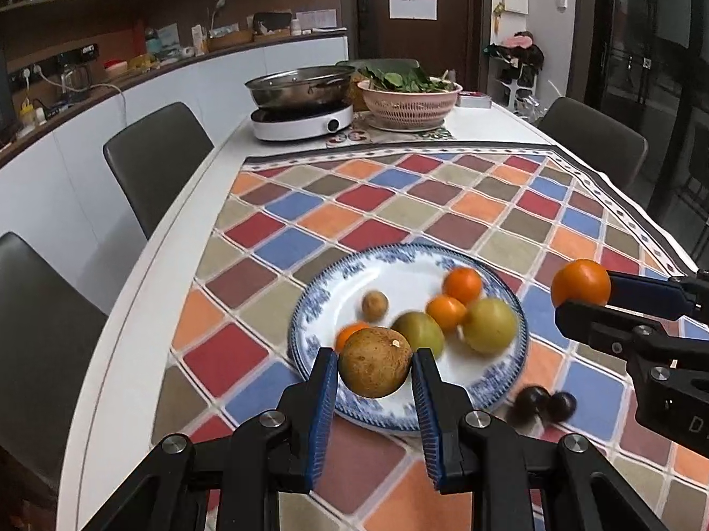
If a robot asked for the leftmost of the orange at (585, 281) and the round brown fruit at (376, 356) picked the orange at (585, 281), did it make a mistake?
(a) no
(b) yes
b

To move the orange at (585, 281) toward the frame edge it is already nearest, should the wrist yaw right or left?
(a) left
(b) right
a

